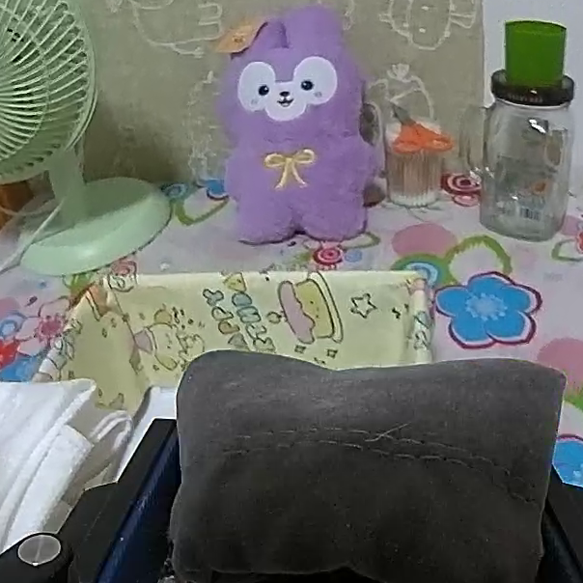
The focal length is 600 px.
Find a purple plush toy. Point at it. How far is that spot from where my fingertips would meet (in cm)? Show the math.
Where the fingertips would meet: at (344, 443), depth ≈ 12.9 cm
Purple plush toy: at (297, 170), depth ≈ 50.6 cm
Forward = object depth - fingertip depth = 50.6 - 12.9 = 37.7 cm
Right of the fingertips ≈ -3.7 cm
Down from the fingertips ≈ -13.1 cm
Distance = √(forward² + right² + down²) = √(37.7² + (-3.7)² + (-13.1)²) = 40.1 cm
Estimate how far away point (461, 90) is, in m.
0.58
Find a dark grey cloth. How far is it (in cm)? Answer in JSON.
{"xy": [362, 513], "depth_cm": 8.1}
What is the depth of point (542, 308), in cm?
43.6
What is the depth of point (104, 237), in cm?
54.4
